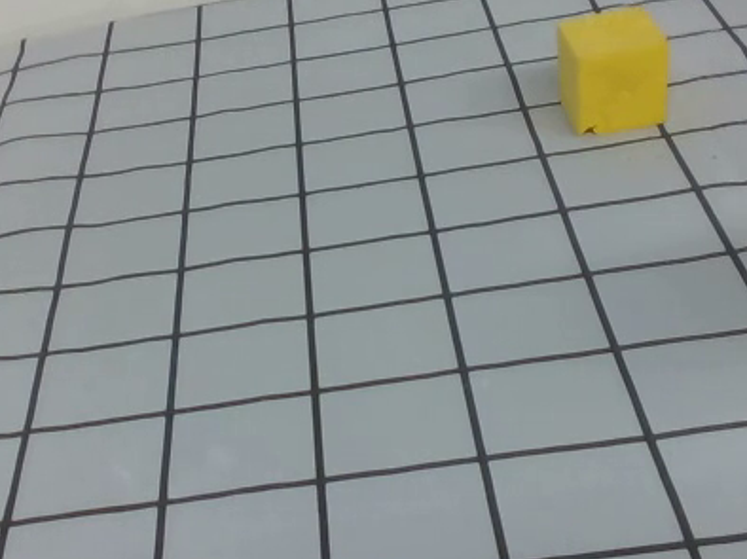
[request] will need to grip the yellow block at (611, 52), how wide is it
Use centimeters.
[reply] Approximately 4.2 centimeters
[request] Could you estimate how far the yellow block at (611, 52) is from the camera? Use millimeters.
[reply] Approximately 439 millimeters
